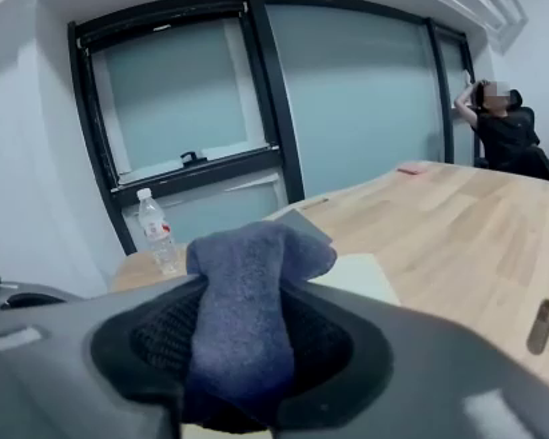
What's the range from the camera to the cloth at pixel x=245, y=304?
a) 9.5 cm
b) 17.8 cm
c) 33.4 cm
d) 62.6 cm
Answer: a
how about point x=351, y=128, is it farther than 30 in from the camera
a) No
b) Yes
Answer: b
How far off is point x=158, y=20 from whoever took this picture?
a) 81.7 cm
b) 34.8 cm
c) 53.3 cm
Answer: c
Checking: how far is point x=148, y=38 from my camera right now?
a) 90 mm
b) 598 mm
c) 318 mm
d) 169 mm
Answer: b
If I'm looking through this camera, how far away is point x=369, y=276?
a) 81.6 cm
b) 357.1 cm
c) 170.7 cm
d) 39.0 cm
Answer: d
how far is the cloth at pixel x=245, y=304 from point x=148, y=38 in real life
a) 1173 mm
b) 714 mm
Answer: a
